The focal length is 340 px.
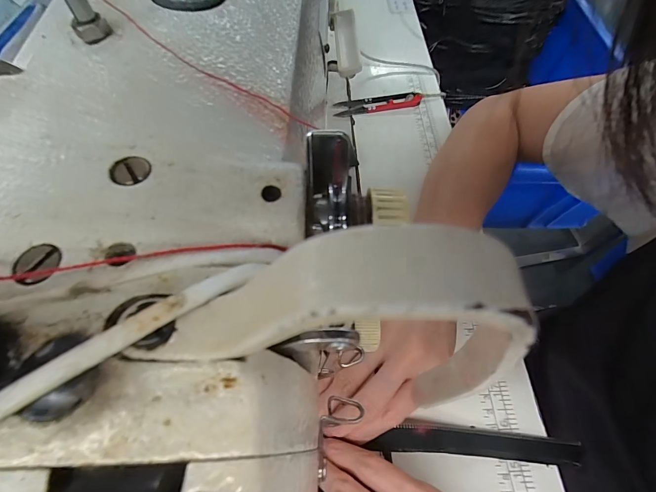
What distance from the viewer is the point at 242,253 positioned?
6.2cm

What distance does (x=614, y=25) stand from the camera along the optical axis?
0.63 meters

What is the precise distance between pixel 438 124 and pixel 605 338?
26.7cm

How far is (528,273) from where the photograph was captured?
4.130 ft

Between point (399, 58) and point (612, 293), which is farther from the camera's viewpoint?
point (399, 58)

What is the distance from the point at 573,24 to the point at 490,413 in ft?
2.48

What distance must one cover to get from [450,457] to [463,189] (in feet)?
0.68

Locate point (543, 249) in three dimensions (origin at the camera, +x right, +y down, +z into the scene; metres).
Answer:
(0.681, 0.010, 1.084)

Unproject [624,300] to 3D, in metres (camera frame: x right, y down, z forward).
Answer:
(0.229, 0.042, 0.265)

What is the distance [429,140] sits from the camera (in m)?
0.39

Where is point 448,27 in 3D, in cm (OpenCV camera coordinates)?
(22.1, -40.1, 62.9)

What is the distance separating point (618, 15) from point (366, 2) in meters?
0.47

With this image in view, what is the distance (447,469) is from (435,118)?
1.150 feet

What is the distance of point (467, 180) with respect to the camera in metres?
0.30

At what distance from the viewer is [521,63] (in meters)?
0.71

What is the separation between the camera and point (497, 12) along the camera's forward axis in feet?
2.01

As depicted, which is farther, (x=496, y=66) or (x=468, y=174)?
(x=496, y=66)

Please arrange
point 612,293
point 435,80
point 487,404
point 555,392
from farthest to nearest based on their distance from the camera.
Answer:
point 435,80
point 555,392
point 612,293
point 487,404

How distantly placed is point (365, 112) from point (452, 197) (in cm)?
16.4

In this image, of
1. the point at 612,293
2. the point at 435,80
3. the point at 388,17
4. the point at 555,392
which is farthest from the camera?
the point at 388,17

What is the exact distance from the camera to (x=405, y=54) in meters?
0.57

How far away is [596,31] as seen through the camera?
652 millimetres

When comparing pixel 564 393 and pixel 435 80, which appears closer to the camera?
pixel 564 393
